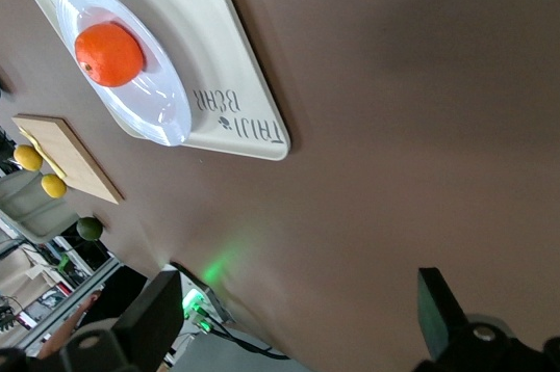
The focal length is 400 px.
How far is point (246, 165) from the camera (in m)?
0.534
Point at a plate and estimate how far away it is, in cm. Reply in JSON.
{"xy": [151, 103], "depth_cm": 54.9}
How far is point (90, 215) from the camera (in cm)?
134.2
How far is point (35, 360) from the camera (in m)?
0.105
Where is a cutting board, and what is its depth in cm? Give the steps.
Position in the image: (51, 132)
Endpoints: (36, 117), (105, 200)
Size in the image = sqrt((105 - 36)^2 + (200 - 117)^2) = 108 px
Real size: about 25.5 cm
Depth = focal length * real size / size in the image = 400 * 25.5 / 108 = 94.4 cm
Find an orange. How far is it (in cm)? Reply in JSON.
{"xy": [109, 54], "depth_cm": 46.3}
